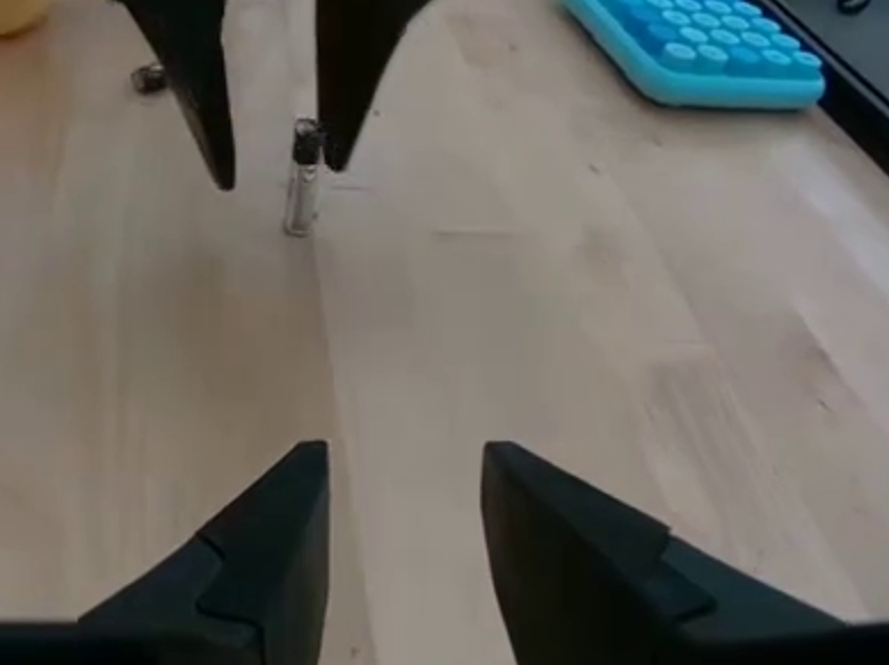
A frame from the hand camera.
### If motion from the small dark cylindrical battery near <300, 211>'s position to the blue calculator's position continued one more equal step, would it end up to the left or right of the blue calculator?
Right.

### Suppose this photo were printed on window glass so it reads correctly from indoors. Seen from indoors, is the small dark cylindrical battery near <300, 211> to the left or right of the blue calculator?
Left.

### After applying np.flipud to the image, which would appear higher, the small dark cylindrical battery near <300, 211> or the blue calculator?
The small dark cylindrical battery.

